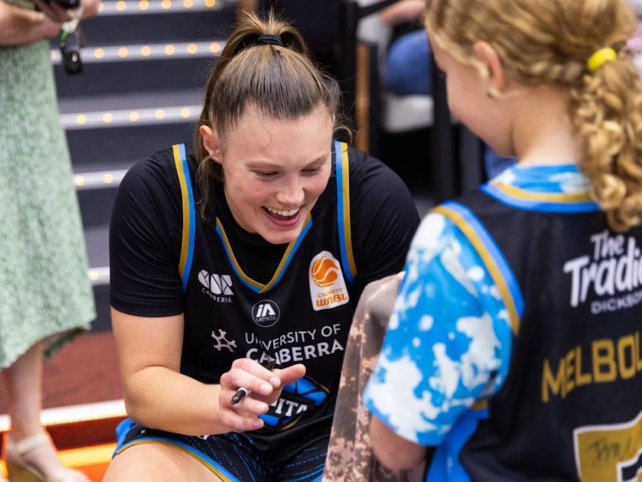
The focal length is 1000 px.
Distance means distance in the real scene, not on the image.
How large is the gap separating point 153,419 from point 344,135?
597mm

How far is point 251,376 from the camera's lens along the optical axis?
1329 mm

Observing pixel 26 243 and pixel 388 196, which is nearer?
pixel 388 196

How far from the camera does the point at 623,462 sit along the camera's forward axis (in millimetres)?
1152

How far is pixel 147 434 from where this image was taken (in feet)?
5.43

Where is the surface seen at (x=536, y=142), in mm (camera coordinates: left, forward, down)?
(-228, 1061, -105)

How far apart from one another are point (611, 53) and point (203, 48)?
154 inches

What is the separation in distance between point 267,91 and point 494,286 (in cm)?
61

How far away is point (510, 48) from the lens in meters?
1.02

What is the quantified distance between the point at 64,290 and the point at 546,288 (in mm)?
1557

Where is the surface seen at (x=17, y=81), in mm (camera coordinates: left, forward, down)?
(656, 2183, -345)

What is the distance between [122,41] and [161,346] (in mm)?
3439

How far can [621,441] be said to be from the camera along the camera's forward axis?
44.9 inches

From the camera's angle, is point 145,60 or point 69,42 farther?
point 145,60

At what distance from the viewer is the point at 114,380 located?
3.19 m

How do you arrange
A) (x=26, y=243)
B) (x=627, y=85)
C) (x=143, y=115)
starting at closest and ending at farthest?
(x=627, y=85) → (x=26, y=243) → (x=143, y=115)

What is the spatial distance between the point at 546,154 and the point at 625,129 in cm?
8

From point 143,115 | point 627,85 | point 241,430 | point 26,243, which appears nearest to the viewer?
point 627,85

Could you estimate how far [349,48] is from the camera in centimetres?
328

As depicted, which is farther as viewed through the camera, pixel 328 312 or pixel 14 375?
pixel 14 375

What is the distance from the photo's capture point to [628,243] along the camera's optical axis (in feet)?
3.51

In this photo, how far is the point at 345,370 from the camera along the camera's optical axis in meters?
1.29

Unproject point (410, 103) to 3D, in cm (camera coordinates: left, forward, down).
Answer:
(-35, 399, -55)
